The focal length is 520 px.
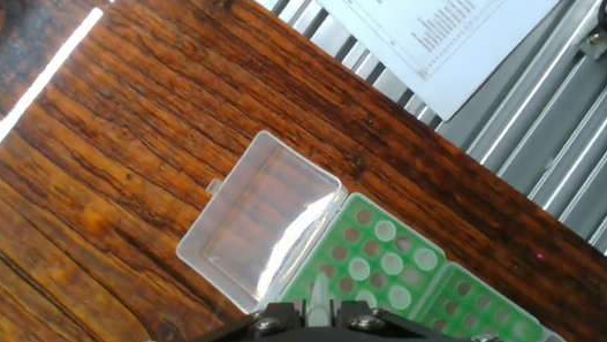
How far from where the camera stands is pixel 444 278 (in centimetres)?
38.5

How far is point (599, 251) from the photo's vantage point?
0.52m

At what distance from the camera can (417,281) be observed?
381 millimetres

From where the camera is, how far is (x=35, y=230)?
1.706ft

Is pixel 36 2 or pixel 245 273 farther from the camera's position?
pixel 36 2

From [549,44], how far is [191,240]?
0.40 meters

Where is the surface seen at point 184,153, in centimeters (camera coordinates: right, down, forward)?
(-11.7, -1.7, 52.2)

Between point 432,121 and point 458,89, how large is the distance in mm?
42

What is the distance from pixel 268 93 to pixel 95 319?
0.28m

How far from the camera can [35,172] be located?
1.710 feet

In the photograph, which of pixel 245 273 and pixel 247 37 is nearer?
pixel 245 273

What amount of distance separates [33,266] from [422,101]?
0.41 meters

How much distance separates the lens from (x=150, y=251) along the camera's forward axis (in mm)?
519

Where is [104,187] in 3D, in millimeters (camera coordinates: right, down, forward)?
(-195, 16, 521)

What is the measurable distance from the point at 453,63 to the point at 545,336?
27.2 centimetres

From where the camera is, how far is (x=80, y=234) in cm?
52.0

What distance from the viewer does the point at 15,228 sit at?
0.52 m

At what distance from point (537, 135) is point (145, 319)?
0.43 m

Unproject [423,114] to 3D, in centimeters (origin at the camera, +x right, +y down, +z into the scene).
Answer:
(12.2, -5.7, 52.4)

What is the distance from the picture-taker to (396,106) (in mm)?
523
